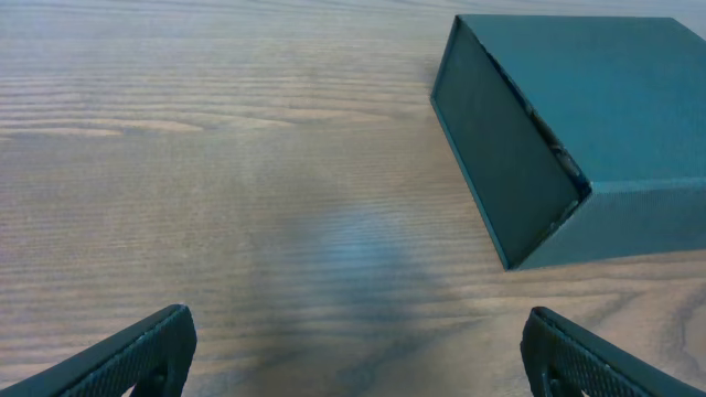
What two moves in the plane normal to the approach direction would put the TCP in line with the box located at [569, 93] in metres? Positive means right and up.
+0.127, +0.036
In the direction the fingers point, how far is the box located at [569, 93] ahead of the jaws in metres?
0.146
